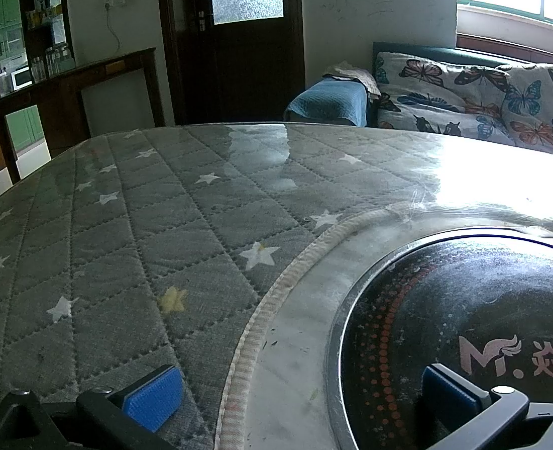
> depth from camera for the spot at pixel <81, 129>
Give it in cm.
242.1 cm
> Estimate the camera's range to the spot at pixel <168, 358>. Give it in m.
0.163 m
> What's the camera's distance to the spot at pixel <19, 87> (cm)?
338.3 cm
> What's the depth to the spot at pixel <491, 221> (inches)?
9.9 in
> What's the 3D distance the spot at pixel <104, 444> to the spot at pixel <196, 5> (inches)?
101.2 in
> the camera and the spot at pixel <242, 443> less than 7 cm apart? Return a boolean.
false
